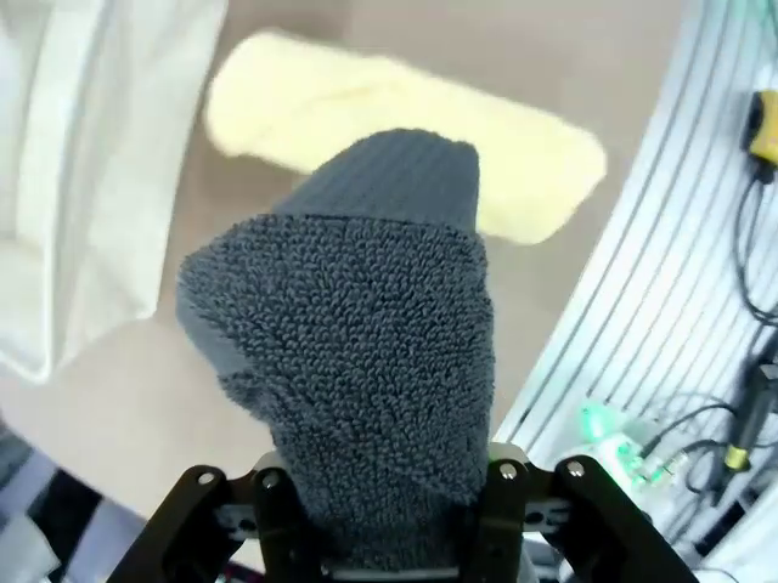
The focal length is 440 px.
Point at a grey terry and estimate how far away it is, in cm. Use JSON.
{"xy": [366, 352], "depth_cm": 8.7}
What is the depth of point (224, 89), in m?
0.217
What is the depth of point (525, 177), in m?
0.215
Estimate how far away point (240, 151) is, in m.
0.235
